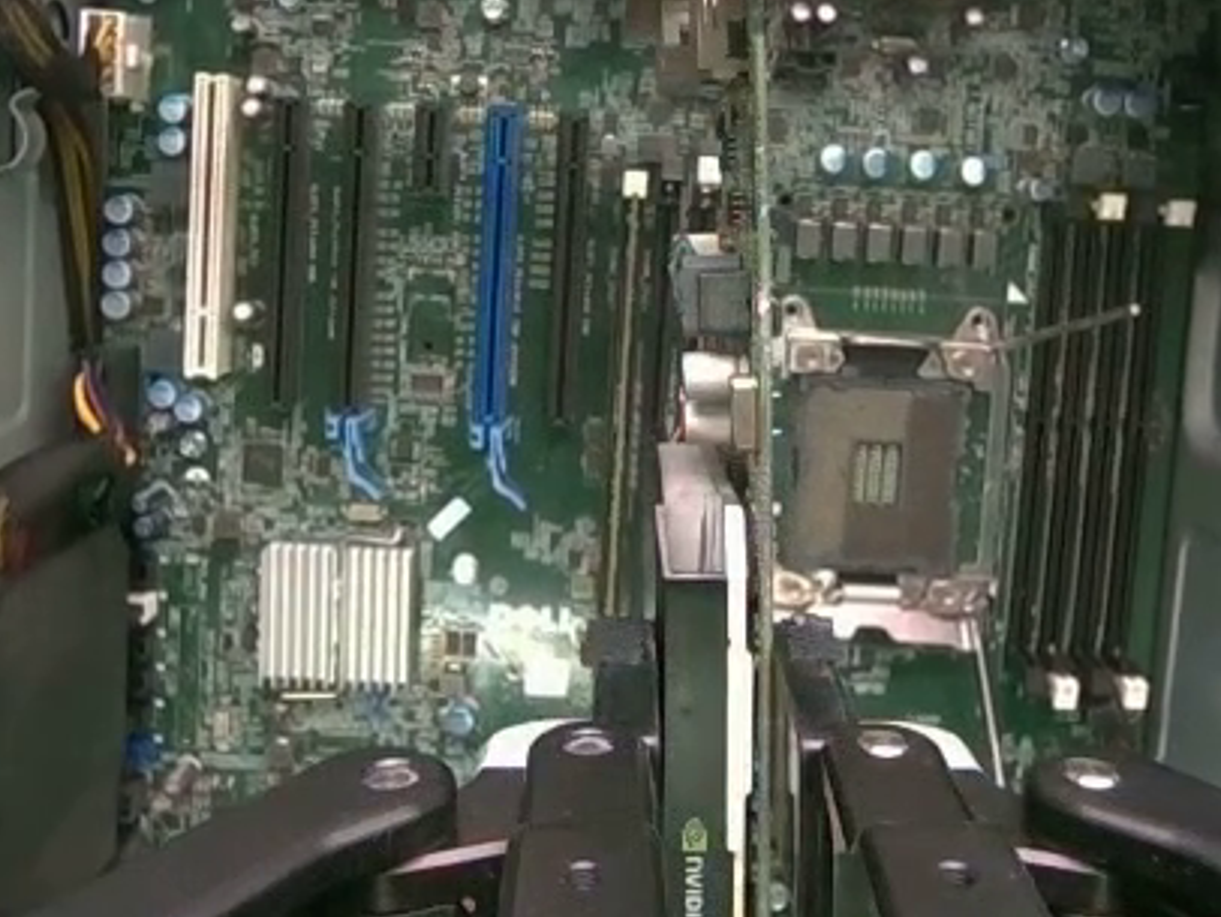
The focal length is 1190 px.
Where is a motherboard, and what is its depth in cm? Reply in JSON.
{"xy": [431, 239], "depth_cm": 34.5}
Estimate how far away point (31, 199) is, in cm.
31.4
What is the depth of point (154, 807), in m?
0.351
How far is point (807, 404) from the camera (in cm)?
35.1
